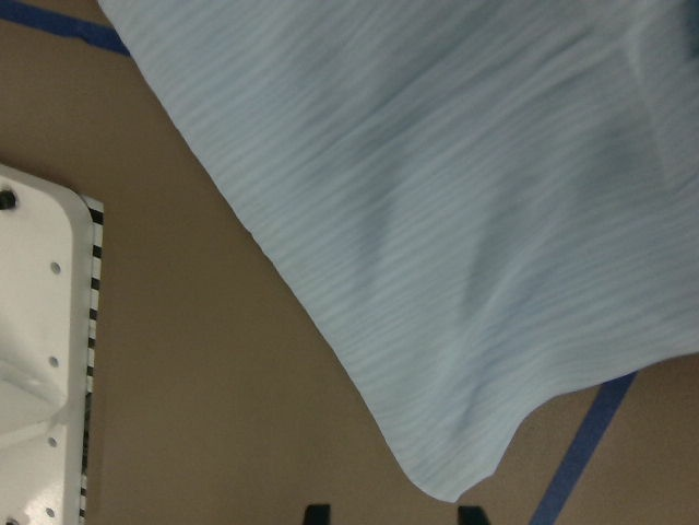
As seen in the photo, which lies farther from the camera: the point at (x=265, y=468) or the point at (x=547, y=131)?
the point at (x=265, y=468)
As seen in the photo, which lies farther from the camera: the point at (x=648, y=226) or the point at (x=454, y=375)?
the point at (x=454, y=375)
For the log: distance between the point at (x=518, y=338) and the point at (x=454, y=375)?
about 3.1 cm
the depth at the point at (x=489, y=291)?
about 20.3 cm
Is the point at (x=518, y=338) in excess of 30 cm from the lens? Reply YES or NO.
NO
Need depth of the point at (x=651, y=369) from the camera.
about 20.7 cm
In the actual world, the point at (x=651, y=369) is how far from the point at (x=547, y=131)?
about 10.8 cm
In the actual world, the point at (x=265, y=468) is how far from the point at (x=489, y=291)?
about 16.5 cm
